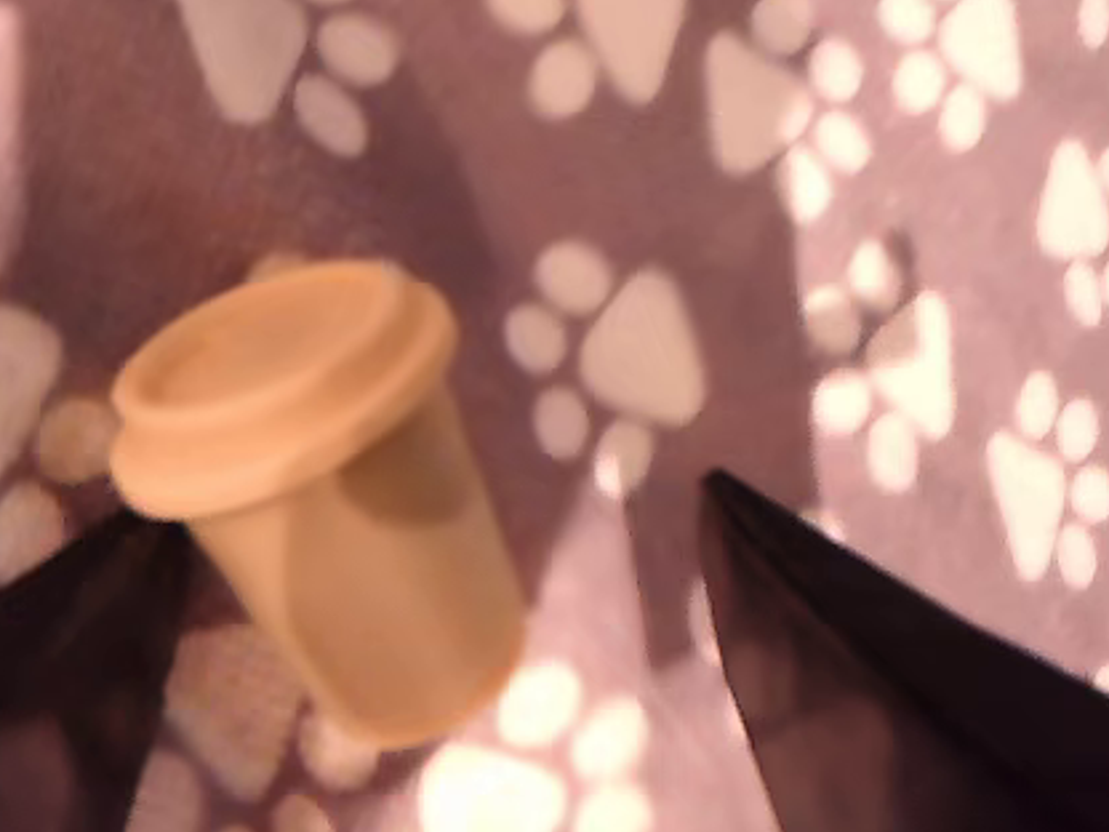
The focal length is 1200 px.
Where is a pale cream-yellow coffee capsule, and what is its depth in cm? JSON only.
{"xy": [289, 414], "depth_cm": 10.8}
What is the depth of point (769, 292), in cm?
17.3
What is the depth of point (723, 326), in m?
0.17
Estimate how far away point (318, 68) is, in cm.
14.5
